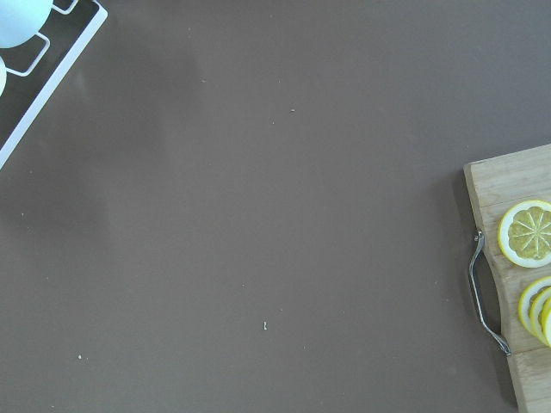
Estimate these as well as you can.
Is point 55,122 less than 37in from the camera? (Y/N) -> Y
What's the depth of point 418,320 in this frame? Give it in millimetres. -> Around 373mm.
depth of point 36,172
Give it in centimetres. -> Roughly 39.5cm from the viewpoint.
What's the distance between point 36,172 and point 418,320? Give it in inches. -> Looks like 15.6in.
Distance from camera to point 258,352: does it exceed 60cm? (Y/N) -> N
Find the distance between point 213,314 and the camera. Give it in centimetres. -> 38.5cm or so.
